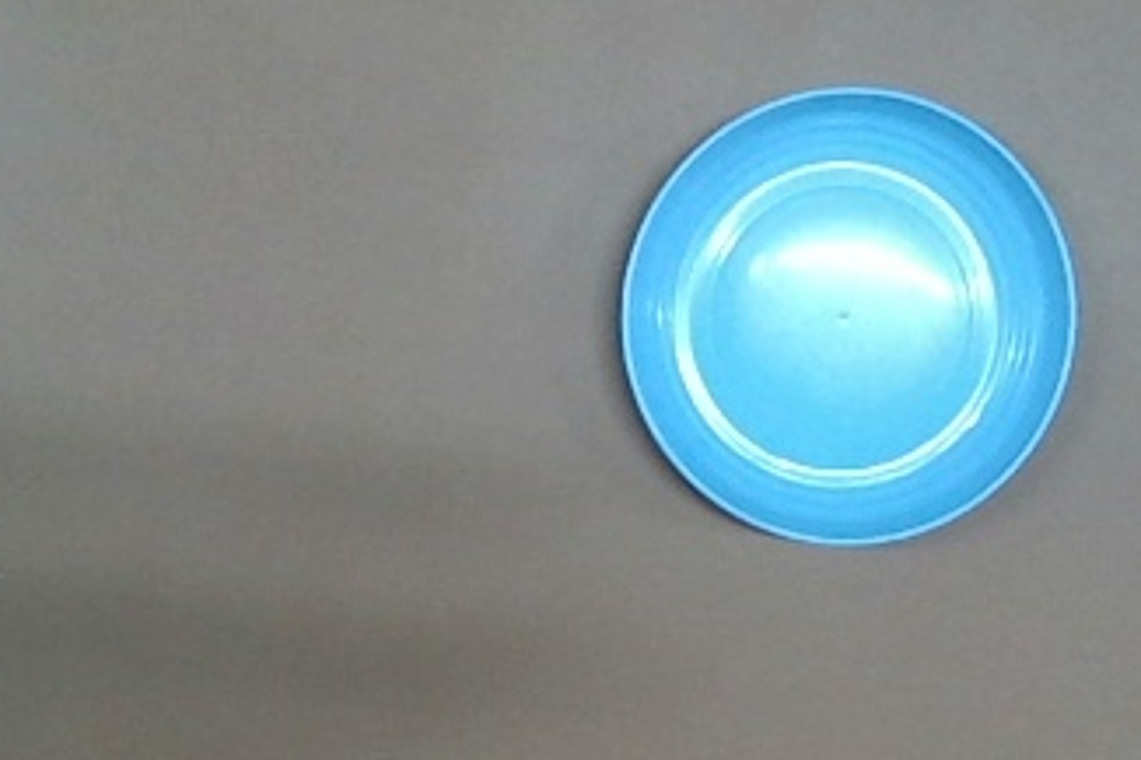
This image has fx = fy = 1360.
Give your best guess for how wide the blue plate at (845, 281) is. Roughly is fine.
20 centimeters
